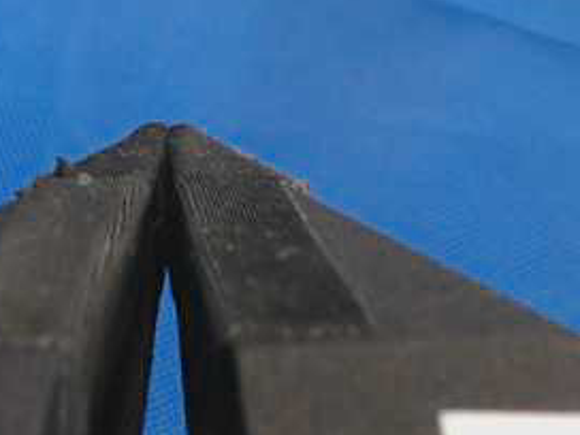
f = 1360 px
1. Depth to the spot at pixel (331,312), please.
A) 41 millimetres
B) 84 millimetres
B
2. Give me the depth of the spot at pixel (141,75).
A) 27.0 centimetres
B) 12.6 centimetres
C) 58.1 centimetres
A
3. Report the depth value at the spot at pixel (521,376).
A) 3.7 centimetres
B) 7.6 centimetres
B
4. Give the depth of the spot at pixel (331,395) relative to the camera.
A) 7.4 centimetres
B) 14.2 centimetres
A
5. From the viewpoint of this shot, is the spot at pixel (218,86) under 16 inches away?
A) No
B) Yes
B
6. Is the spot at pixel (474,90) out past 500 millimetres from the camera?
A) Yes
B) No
B
